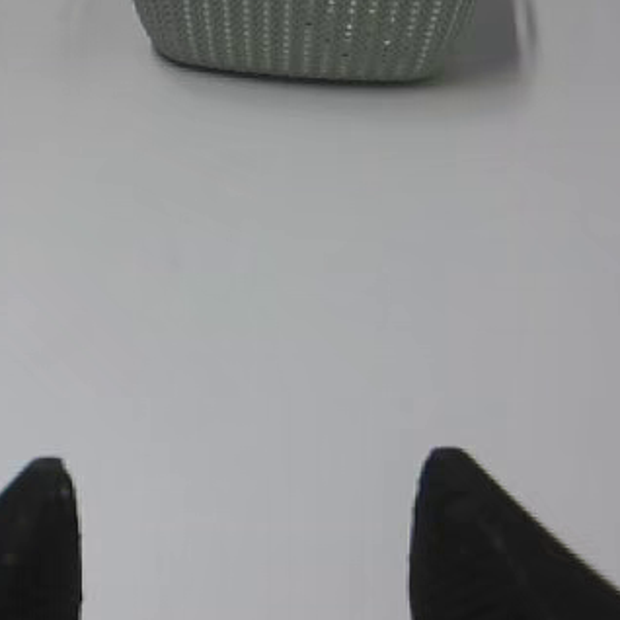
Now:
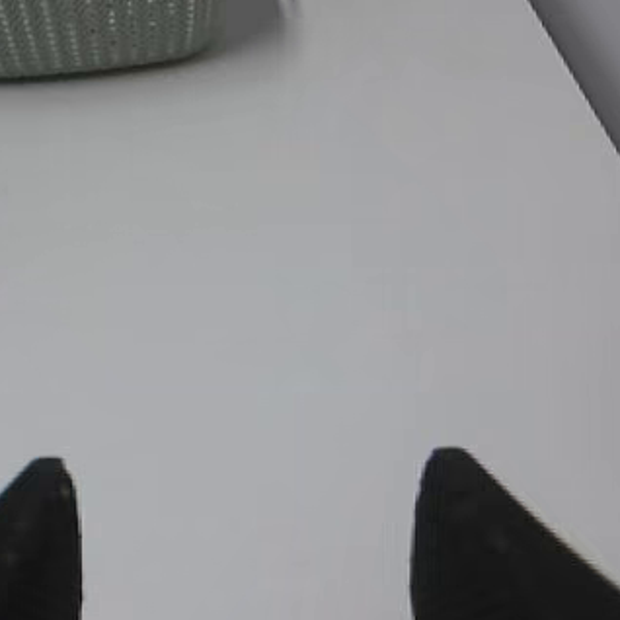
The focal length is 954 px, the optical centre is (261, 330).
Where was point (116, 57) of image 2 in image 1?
[344, 69]
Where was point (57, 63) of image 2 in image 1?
[286, 65]
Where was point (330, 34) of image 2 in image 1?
[564, 83]
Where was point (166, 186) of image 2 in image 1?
[366, 204]
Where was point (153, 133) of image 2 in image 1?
[363, 150]
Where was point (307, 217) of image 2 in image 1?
[502, 264]
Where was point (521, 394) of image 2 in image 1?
out of view
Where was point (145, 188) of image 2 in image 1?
[345, 202]
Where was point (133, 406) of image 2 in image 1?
[290, 415]
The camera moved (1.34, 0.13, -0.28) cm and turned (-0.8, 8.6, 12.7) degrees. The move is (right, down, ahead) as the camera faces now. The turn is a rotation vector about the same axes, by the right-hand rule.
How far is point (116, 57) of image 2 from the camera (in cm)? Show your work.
Same point in image 1: (344, 69)
Lens distortion: small
With the camera's turn undone = (344, 69) rotated by (0.8, -8.6, -12.7) degrees = (140, 58)
Shift in x = 140 - 116 = 24 px
Pixels from centre = 140 - 261 = -121 px
Depth = (focal length * move right - pixels from centre * move ahead) / shift = (954 * 1.34 - (-121) * (-0.28)) / 24 = (1278.36 - 33.88) / 24 = 1244.48 / 24 = 51.9 cm
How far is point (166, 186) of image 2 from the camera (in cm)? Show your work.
Same point in image 1: (366, 204)
Lens distortion: small
With the camera's turn undone = (366, 204) rotated by (0.8, -8.6, -12.7) degrees = (192, 187)
Shift in x = 192 - 166 = 26 px
Pixels from centre = 192 - 261 = -69 px
Depth = (focal length * move right - pixels from centre * move ahead) / shift = (954 * 1.34 - (-69) * (-0.28)) / 26 = (1278.36 - 19.32) / 26 = 1259.04 / 26 = 48.4 cm
